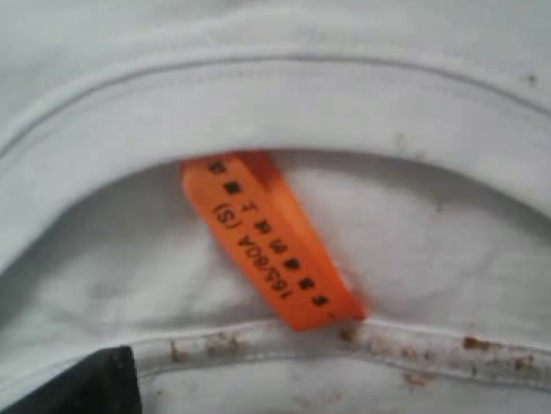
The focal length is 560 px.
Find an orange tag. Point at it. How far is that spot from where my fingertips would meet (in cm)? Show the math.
Where the fingertips would meet: pixel (358, 383), depth ~ 12.0 cm
Orange tag: pixel (240, 194), depth ~ 11.1 cm
Forward = object depth - fingertip depth = 11.1 - 12.0 = -0.9 cm
Right of the fingertips ~ -2.3 cm
Down from the fingertips ~ -4.0 cm
Straight-line distance = sqrt(forward**2 + right**2 + down**2) = sqrt((-0.9)**2 + (-2.3)**2 + (-4.0)**2) = 4.7 cm
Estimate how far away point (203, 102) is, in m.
0.109
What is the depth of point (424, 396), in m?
0.127
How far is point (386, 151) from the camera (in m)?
0.109
